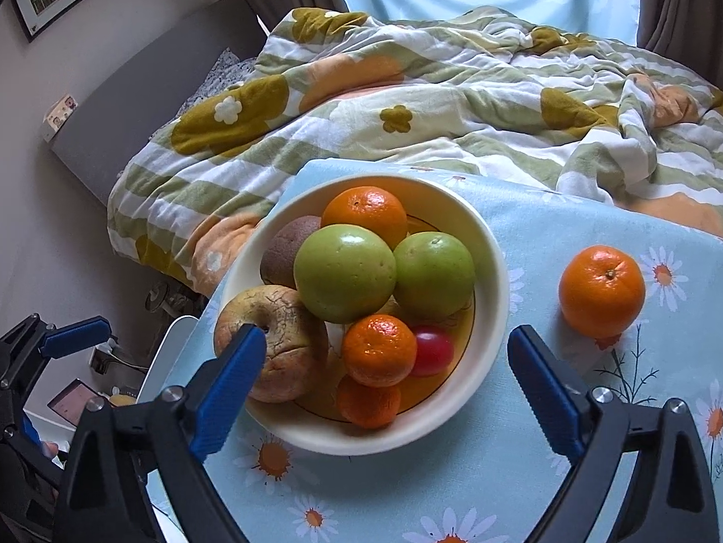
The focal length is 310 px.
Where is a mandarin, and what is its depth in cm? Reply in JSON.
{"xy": [370, 207], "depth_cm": 20.0}
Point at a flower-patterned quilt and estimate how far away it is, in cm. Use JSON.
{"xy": [488, 93], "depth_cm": 56.5}
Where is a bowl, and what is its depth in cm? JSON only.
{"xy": [308, 422], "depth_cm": 16.3}
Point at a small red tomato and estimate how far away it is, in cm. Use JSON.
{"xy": [435, 347], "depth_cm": 16.3}
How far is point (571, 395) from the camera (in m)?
0.07
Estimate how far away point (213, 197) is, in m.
0.62
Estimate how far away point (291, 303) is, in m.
0.17
